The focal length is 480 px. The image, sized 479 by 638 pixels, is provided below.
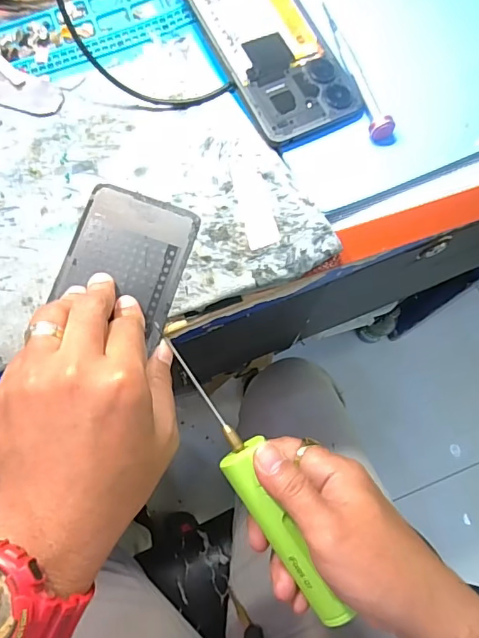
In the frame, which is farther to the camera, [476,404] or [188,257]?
[476,404]

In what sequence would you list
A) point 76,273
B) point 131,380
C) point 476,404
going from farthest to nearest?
1. point 476,404
2. point 76,273
3. point 131,380

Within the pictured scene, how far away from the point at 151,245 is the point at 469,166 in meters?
0.230

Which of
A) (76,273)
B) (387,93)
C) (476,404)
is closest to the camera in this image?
(76,273)

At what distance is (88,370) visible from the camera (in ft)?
0.765

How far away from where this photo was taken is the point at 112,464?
0.760ft

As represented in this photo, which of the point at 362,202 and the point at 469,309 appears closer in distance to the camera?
the point at 362,202

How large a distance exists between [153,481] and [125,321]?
0.295ft

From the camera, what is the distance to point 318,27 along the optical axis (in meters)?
0.361

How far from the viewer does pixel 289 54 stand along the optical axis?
349mm

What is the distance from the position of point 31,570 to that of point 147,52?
342mm

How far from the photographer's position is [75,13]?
14.42 inches

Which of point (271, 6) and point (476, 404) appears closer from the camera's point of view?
point (271, 6)

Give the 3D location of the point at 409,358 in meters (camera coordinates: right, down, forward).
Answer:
(0.399, 0.094, 1.122)

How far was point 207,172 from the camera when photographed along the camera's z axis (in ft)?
1.105

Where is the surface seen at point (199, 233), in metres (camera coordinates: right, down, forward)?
(-0.027, -0.057, 0.322)

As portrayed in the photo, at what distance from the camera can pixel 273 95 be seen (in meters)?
0.338

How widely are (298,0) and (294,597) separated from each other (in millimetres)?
420

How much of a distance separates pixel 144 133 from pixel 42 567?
28.0 centimetres

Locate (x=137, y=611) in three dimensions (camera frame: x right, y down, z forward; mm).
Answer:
(-104, 300, 481)

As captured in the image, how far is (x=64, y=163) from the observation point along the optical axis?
33.7 cm

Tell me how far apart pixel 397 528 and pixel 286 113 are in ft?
0.902

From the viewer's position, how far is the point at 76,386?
0.751 feet
